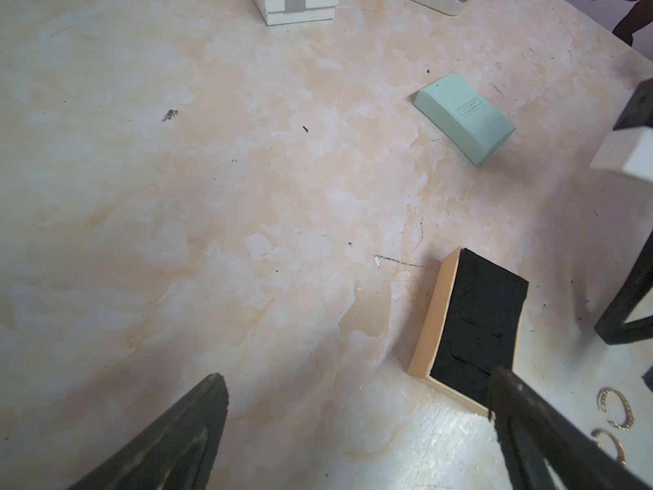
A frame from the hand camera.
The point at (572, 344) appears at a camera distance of 17.6 centimeters.
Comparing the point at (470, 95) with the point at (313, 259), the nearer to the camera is the point at (313, 259).
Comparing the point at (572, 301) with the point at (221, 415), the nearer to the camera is the point at (221, 415).
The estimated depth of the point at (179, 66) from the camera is 23.0 centimeters.
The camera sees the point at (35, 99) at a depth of 20.4 centimeters.
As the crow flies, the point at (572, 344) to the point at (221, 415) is 22.1 centimeters.
